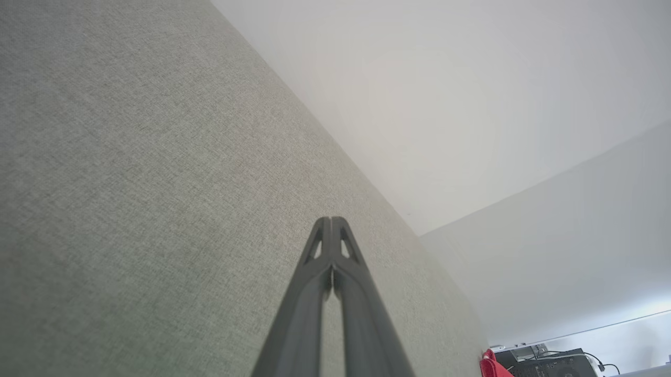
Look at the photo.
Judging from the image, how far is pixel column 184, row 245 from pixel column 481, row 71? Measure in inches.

Best guess: 24 inches.

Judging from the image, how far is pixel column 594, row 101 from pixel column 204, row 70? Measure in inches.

Best guess: 29 inches.

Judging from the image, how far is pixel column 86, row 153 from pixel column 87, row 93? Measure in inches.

Best guess: 2 inches.

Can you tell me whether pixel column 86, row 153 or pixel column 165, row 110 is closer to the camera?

Pixel column 86, row 153, it seems.

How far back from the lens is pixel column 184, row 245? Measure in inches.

Roughly 6 inches from the viewpoint.

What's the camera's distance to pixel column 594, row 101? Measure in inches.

The depth is 21 inches.

